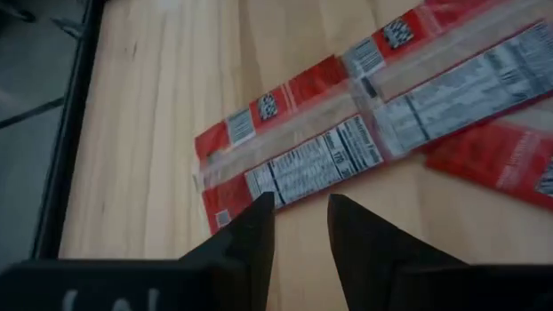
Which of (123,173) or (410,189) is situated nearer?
(410,189)

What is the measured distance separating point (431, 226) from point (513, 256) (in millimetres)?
47

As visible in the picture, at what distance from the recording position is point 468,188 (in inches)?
7.54

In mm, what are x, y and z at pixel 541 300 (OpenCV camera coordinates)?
(34, 19, 36)

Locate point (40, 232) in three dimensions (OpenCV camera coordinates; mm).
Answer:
(-279, 91, 338)

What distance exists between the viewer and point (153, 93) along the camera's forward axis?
1.164 ft

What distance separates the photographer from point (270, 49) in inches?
11.82

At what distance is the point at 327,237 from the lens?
22.0cm

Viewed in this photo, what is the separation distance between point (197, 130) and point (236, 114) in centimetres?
6.0

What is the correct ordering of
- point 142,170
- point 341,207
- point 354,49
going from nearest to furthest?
point 341,207 < point 354,49 < point 142,170

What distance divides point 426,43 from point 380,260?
189 mm

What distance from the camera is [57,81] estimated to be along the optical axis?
218.7 cm

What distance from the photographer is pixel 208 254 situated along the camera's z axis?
0.202ft

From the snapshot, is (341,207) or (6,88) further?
(6,88)

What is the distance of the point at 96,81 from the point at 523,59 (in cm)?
47.8

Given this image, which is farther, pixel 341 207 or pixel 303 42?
pixel 303 42

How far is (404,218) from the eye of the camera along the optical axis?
20.3cm

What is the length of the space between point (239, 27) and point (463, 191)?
0.905ft

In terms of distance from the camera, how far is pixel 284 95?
249 millimetres

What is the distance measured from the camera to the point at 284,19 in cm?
30.6

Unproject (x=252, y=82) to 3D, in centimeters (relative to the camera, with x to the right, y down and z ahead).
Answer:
(-2.5, -7.5, 29.7)

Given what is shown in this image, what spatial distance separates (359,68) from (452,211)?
122mm

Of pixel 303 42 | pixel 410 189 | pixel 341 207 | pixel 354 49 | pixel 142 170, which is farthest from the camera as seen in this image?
pixel 142 170
